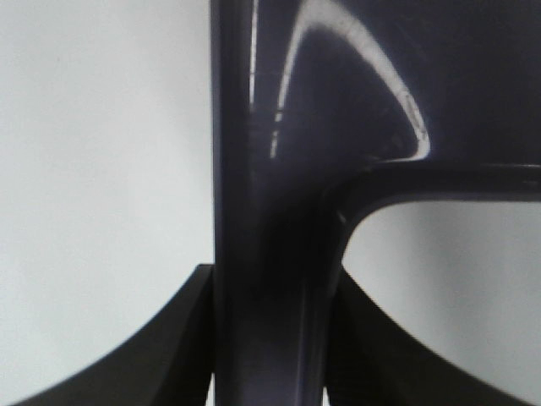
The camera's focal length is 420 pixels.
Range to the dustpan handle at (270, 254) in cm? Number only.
11.7
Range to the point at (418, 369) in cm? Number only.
7.0
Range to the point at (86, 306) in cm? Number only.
25.5
